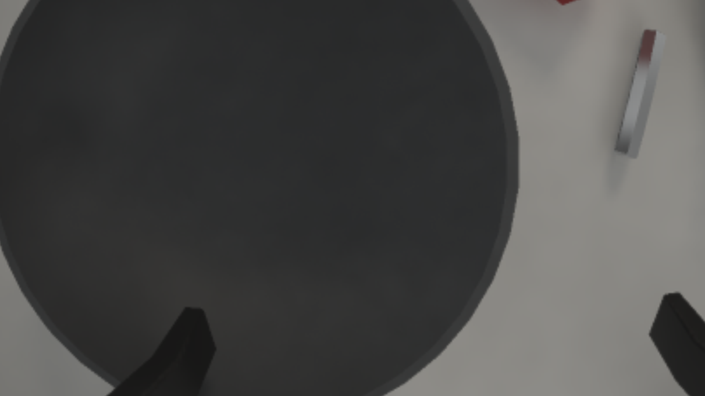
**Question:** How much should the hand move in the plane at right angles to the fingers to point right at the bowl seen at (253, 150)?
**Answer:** left by 5.3 cm / up by 2.3 cm

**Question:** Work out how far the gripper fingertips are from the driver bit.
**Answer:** about 11.1 cm

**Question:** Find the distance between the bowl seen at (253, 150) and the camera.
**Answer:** about 13.7 cm

